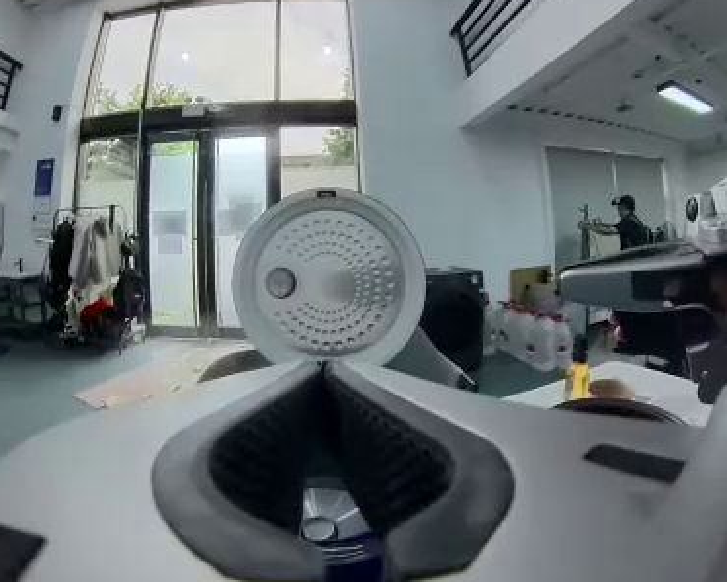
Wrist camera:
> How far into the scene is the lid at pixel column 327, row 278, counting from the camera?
0.48 meters
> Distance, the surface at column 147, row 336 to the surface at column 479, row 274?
4.66 meters
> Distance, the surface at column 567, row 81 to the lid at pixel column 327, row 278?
4.52 meters
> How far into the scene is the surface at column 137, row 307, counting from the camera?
3.51 meters
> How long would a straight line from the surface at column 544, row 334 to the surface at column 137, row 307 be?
5.10 meters
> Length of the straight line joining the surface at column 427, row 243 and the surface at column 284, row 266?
3.84 meters
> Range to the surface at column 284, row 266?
0.47 meters
